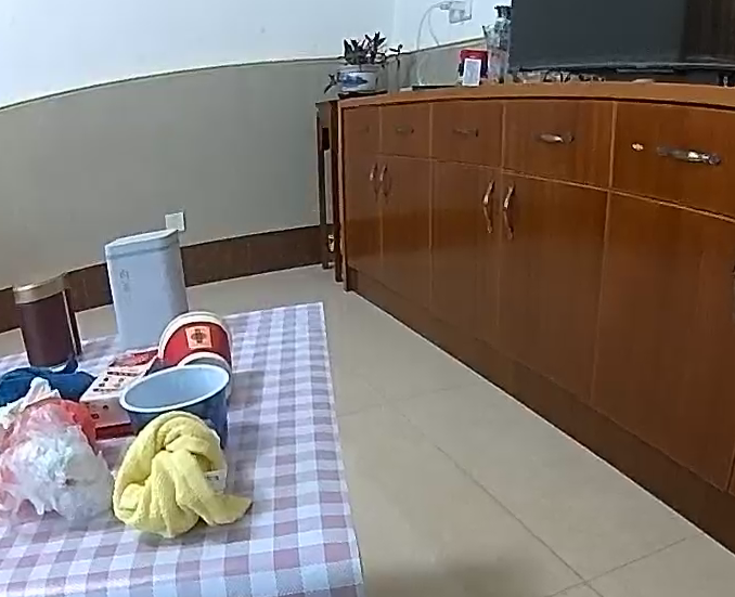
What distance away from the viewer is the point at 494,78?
2.052 m

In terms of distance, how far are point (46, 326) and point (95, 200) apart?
2223 mm

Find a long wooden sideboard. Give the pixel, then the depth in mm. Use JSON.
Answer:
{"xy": [698, 303], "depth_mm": 977}

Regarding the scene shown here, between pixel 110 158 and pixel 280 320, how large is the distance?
2.280m

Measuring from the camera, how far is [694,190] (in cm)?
96.3

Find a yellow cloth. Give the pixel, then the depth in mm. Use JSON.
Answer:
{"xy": [172, 482], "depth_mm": 369}

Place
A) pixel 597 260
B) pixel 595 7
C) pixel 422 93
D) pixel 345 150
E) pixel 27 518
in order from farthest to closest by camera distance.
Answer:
pixel 345 150, pixel 422 93, pixel 595 7, pixel 597 260, pixel 27 518

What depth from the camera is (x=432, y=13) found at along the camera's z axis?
8.577ft

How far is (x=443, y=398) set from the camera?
1.618 metres

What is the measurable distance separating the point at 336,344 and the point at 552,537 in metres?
1.117

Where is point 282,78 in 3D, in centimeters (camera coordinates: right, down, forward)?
(-40.0, -99.7, 286.4)

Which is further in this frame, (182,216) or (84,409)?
(182,216)

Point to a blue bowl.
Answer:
(178, 399)

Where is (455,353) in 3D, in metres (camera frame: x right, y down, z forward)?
(0.246, 0.154, 1.849)

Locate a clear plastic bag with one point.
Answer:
(48, 471)

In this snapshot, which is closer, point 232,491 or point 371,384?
point 232,491

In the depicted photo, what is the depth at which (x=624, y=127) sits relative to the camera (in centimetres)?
110.2

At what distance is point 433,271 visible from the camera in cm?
190.7

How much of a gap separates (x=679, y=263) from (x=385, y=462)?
69.6 centimetres

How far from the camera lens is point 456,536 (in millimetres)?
1057

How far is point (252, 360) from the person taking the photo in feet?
2.153
